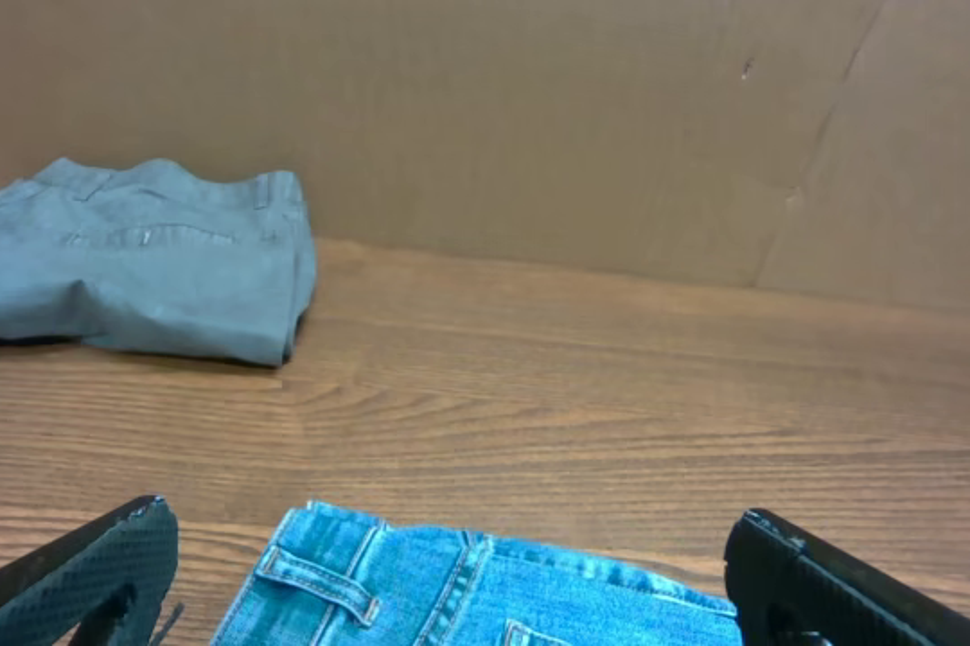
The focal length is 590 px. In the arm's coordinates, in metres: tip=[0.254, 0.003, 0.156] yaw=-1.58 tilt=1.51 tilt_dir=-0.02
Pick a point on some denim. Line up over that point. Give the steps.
Denim: at (356, 582)
Spot straight below the gripper: below the picture
Gap right in the picture: about -0.021 m
Gap up in the picture: about 0.104 m
Picture right, in the arm's axes = (cos(yaw), sin(yaw)) = (cos(-1.58), sin(-1.58)) = (-0.009, -1.000)
Picture up, in the arm's axes = (-sin(yaw), cos(yaw)) = (1.000, -0.009)
Move = gap right * picture right + gap up * picture up = -0.021 * (-0.009, -1.000) + 0.104 * (1.000, -0.009) = (0.104, 0.020) m
Target = tip + move = (0.254, 0.003) + (0.104, 0.020) = (0.358, 0.023) m
Distance to move = sqrt(0.104^2 + 0.020^2) = 0.106 m
Lined up already (within 0.02 m)? 0.106 >= 0.02, so no
